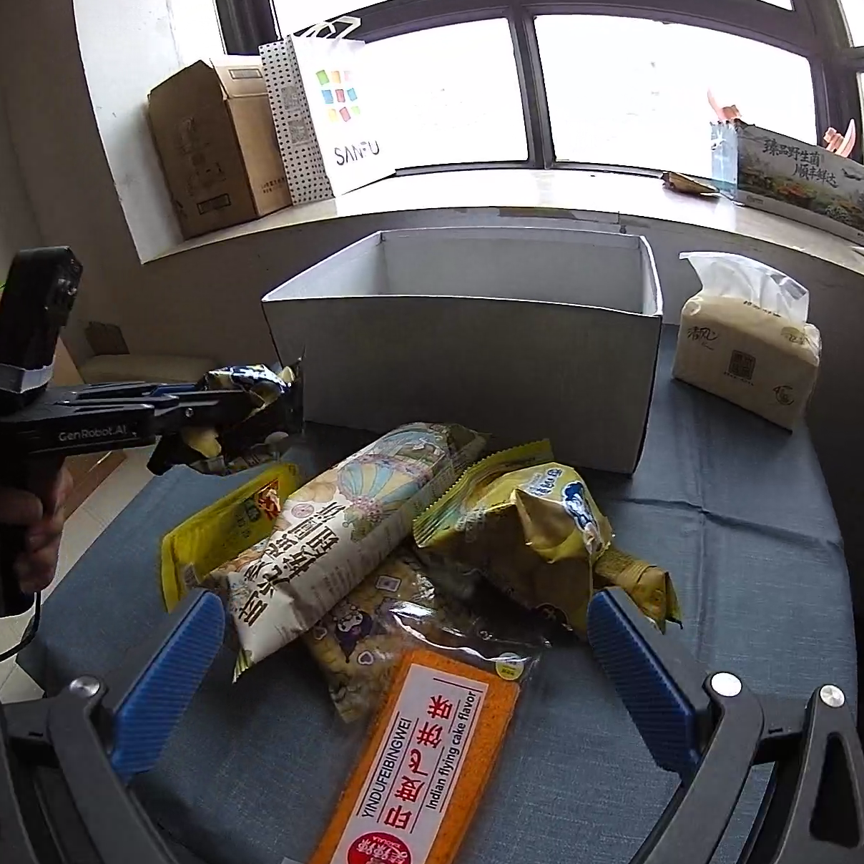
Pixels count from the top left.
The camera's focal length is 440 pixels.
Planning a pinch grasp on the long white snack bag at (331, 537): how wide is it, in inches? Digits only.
2.2
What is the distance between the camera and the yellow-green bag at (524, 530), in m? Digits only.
0.190
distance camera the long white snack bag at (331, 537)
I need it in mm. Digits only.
204
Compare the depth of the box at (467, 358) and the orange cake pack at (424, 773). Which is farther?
box
